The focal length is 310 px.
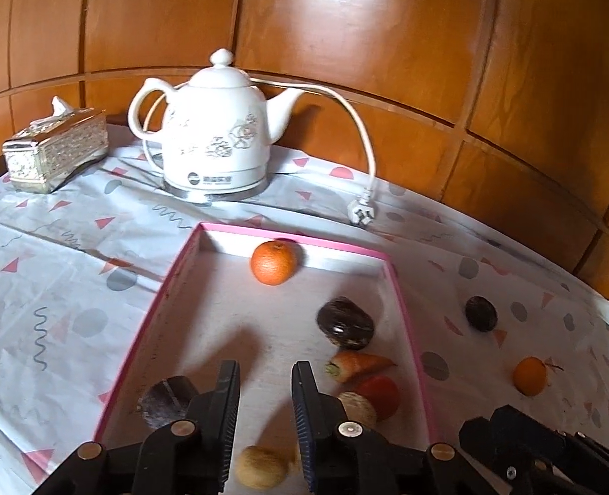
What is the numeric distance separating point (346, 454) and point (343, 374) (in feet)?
0.418

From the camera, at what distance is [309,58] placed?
42.3 cm

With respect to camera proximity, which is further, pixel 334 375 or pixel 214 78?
pixel 214 78

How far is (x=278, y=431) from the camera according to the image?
16.0 centimetres

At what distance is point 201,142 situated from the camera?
13.35 inches

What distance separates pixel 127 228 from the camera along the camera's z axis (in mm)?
299

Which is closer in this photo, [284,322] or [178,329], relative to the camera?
[178,329]

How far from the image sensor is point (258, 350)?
208 mm

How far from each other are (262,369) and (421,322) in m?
0.162

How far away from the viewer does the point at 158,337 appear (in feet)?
0.619

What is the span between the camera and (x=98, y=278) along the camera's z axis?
0.232 m

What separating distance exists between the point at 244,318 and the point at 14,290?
0.230m

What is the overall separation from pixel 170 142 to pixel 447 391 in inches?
15.79

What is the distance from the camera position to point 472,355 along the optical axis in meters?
0.255

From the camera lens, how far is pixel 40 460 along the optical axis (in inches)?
3.76

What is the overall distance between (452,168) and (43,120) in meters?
0.674

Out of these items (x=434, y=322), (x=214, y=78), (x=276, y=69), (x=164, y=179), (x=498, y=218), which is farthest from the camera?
(x=498, y=218)

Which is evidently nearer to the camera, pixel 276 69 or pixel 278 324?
pixel 278 324

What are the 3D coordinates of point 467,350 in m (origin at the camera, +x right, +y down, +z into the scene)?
(0.163, 0.093, 0.259)

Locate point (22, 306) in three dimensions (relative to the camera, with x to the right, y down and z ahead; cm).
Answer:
(-24.5, 4.3, 18.2)

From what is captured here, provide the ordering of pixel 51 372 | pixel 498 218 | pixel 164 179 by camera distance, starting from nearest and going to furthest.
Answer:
pixel 51 372 → pixel 164 179 → pixel 498 218

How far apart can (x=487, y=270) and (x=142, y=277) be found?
0.409m

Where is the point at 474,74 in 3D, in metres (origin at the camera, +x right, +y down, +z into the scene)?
(0.274, -0.277, 0.374)
